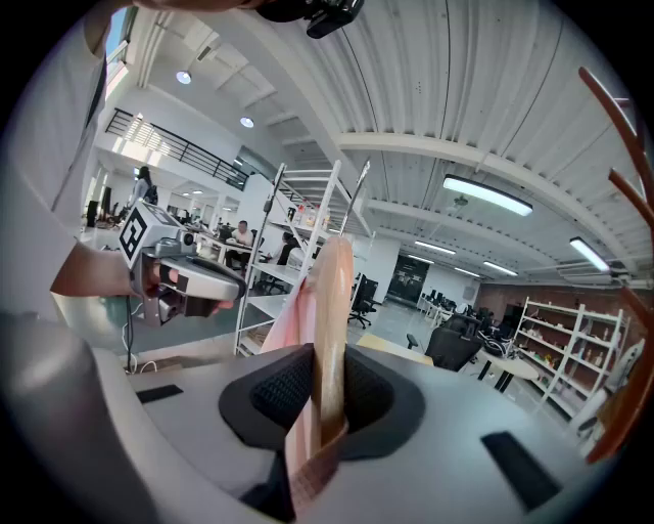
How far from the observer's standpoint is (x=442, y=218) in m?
2.660

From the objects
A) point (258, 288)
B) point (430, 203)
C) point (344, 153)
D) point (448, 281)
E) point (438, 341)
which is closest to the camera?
point (438, 341)

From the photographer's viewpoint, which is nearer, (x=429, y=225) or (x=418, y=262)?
(x=429, y=225)

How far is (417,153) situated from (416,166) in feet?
1.621

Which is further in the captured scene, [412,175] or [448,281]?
[448,281]

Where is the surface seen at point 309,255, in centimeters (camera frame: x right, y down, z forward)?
(-12.5, -7.6, 112.7)

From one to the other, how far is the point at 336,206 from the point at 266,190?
5.053 meters

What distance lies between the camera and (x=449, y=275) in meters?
4.769

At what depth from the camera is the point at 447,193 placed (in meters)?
2.005

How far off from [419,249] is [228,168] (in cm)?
790.3

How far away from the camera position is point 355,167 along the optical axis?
2.265m

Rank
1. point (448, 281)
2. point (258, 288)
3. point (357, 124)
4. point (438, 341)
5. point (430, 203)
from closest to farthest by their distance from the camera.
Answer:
point (438, 341), point (357, 124), point (430, 203), point (258, 288), point (448, 281)

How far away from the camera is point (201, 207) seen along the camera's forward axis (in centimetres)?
567.6

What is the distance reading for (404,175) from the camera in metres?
2.054

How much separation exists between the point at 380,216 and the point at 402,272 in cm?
254.1

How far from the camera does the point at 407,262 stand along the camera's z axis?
5311 millimetres

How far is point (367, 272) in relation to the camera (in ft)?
17.329

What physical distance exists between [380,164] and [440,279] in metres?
4.907

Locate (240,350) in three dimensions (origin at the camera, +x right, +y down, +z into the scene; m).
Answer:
(-0.892, 0.885, 1.378)

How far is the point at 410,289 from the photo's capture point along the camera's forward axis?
5279 mm

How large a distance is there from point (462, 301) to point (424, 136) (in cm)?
585.9

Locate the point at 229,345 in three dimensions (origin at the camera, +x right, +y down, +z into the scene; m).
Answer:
(-1.069, 0.881, 1.439)

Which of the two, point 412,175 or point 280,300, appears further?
point 412,175
